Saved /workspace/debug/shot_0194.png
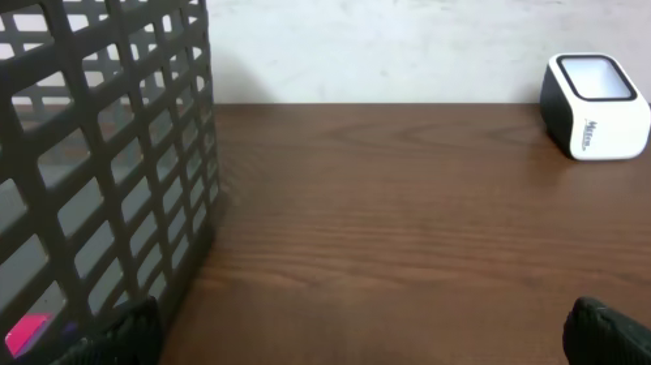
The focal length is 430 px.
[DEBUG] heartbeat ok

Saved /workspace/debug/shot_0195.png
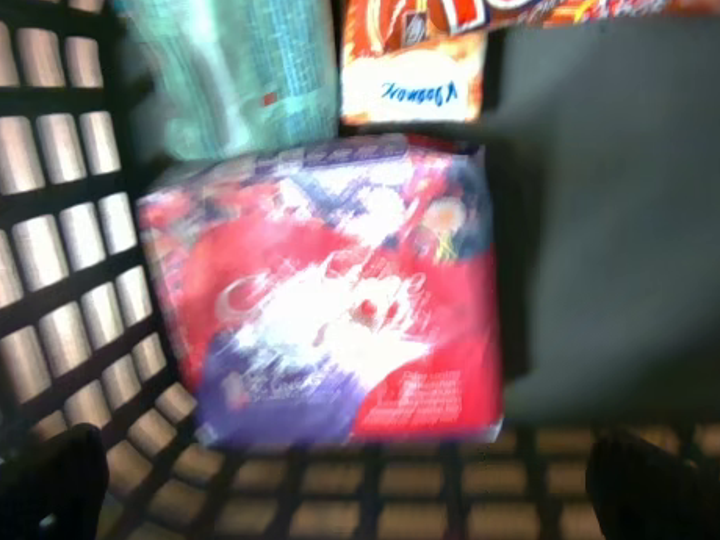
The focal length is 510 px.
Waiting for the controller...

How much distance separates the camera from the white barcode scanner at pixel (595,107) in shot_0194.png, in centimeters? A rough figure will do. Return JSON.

{"value_cm": 42}

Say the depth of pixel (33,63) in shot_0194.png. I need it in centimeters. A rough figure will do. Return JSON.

{"value_cm": 15}

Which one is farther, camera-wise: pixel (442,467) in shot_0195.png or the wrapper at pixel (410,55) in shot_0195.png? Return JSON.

{"value": "pixel (442,467) in shot_0195.png"}

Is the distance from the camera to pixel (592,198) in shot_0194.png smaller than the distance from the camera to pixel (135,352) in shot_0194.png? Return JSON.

{"value": false}

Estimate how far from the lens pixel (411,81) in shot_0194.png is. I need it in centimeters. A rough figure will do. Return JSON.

{"value_cm": 58}

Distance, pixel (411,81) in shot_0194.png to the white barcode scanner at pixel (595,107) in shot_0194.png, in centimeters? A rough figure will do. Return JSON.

{"value_cm": 24}

